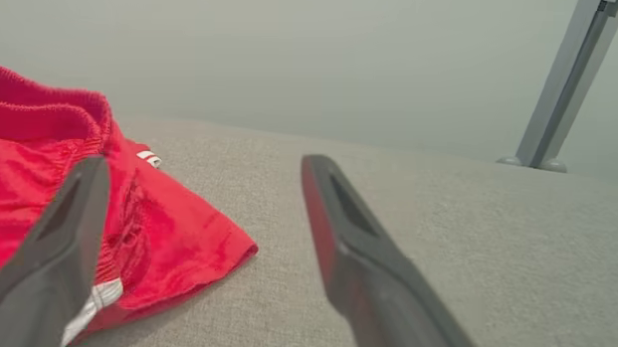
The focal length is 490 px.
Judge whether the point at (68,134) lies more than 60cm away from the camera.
no
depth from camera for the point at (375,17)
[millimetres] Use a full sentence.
The point at (375,17) appears at a camera distance of 713mm.
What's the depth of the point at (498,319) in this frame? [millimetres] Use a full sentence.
Relative to the camera, the point at (498,319) sits at a depth of 308mm.
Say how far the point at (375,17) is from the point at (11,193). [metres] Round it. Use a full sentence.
Measured in 3D, the distance from the point at (375,17) to the point at (11,193) is 0.60m.
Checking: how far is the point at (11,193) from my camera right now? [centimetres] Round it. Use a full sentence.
From the viewpoint of this photo, the point at (11,193) is 21cm away.
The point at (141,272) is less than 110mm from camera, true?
no
